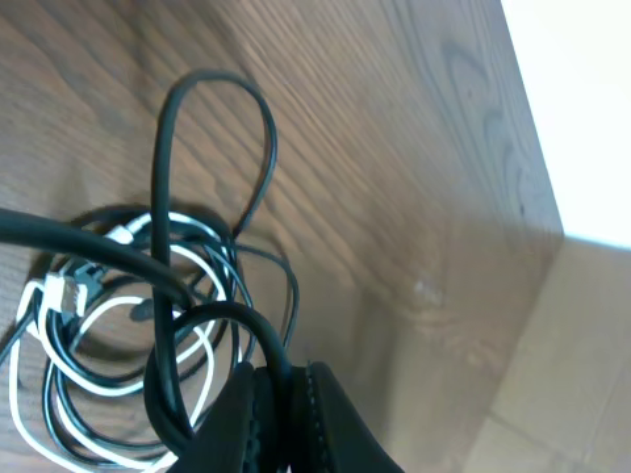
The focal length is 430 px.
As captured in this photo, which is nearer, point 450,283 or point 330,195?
point 330,195

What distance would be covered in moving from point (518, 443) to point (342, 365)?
0.630 metres

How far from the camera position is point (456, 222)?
535 millimetres

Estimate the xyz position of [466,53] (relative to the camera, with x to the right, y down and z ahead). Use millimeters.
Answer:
(152, -186, 443)

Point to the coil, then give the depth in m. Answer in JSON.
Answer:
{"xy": [118, 344], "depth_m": 0.241}

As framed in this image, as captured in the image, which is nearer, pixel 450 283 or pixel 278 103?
pixel 278 103

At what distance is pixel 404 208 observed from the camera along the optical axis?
0.436m

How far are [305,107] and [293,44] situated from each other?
42 millimetres

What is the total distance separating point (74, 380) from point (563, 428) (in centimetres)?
89.5

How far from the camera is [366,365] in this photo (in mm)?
466

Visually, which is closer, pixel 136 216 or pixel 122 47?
pixel 122 47

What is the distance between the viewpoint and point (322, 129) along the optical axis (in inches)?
12.56

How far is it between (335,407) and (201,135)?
0.208 metres

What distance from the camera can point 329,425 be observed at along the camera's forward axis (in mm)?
65

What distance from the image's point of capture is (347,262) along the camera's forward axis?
0.389 m

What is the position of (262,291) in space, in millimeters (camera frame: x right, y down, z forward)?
(-40, 41, 318)

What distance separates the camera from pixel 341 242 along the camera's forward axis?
373mm

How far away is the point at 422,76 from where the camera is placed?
0.397 metres
